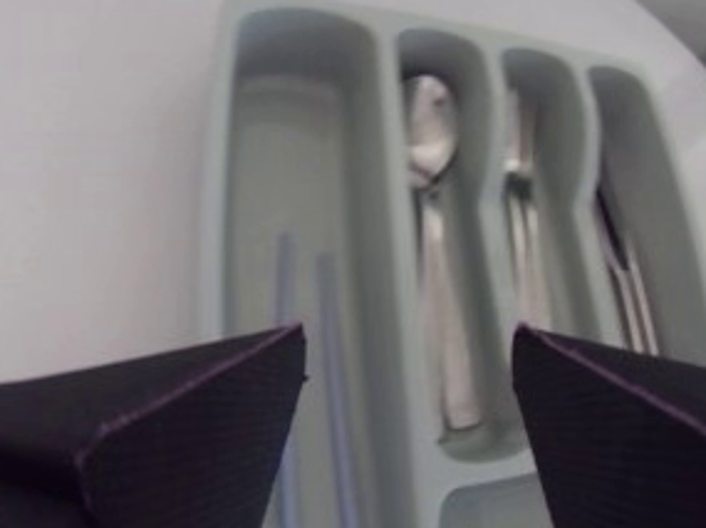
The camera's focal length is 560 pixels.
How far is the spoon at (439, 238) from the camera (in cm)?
30.7
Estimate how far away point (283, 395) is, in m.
0.110
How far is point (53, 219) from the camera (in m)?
0.239
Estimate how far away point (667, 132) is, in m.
0.350
